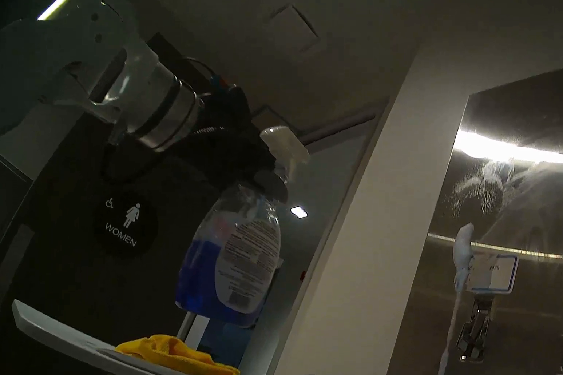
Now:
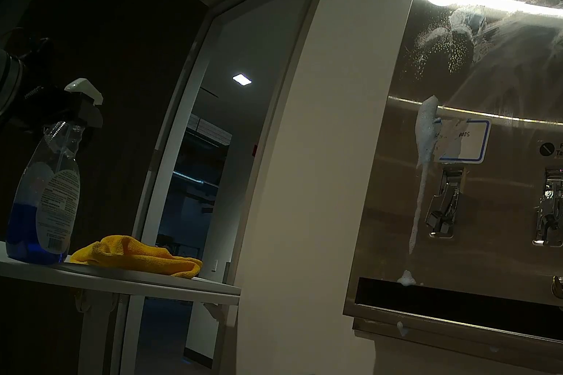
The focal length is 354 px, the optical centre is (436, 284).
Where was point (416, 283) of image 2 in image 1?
out of view
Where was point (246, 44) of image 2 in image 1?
[305, 182]
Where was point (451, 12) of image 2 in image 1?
[484, 164]
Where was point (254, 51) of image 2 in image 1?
[312, 189]
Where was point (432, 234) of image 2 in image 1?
[462, 359]
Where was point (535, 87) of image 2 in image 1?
[558, 226]
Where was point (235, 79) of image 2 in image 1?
[293, 211]
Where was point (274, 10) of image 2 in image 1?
[332, 155]
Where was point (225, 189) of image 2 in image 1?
[270, 308]
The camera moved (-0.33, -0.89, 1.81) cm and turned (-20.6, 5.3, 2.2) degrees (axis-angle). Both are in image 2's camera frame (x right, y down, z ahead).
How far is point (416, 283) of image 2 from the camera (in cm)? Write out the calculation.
In image 1: out of view, so can't triangulate
Depth ≈ 42.5 cm
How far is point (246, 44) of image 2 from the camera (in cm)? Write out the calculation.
In image 1: (305, 182)
Lens distortion: too large to triangulate
Depth ≈ 238.1 cm
